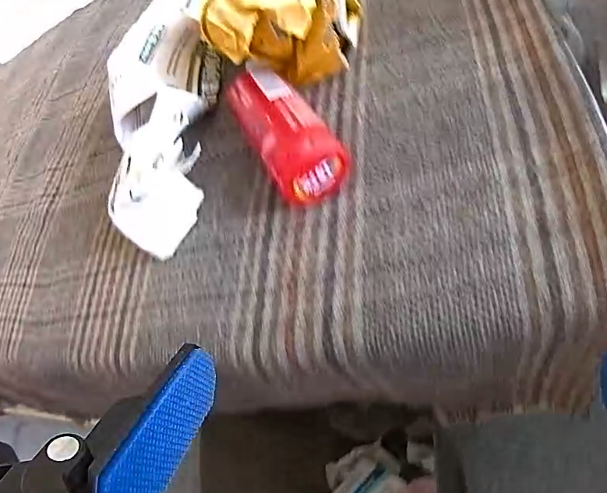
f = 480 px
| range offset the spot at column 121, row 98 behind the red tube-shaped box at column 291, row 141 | 5 centimetres |
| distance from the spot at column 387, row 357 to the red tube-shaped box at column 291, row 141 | 10 centimetres |
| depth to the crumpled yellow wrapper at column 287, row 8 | 20 centimetres |
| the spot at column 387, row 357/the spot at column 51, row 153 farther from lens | the spot at column 51, row 153 |
